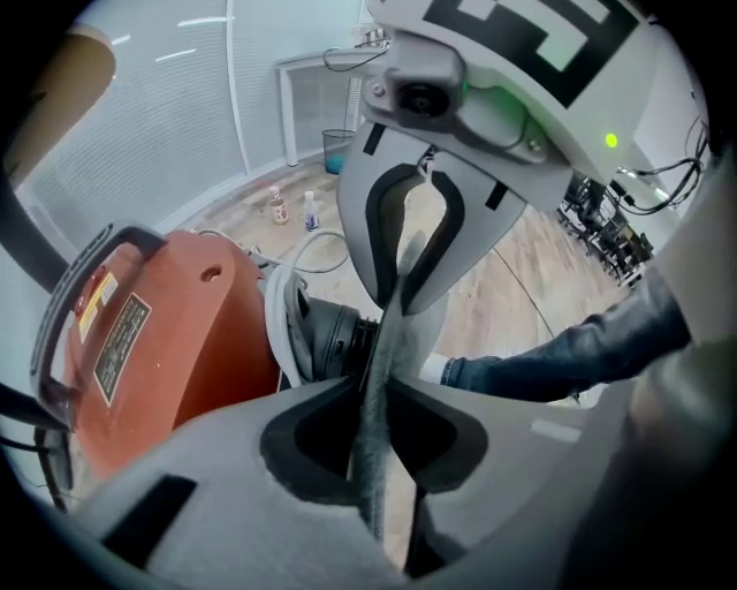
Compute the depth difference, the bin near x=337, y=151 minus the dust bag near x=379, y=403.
It's 85.1 cm farther away.

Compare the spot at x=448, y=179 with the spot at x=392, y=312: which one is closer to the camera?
Looks like the spot at x=448, y=179.

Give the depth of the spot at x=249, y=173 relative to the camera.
It's 87.9 cm away.

